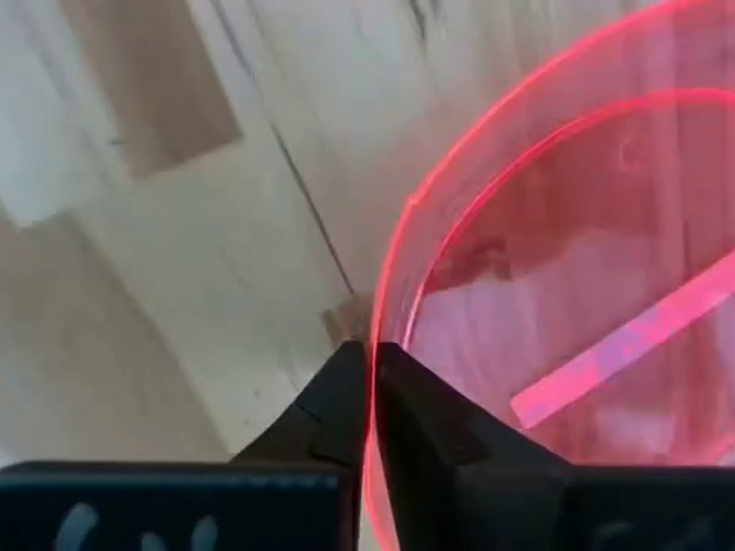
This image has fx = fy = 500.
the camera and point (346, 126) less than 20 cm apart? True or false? True
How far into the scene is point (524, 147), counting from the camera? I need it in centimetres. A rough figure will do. About 11 cm from the camera.
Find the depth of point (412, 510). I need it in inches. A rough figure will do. 3 in or so.
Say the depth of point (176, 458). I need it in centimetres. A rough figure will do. Maybe 11 cm.
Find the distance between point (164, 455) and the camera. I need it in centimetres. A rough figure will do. 11 cm from the camera.
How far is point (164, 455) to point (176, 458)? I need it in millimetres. About 3 mm.
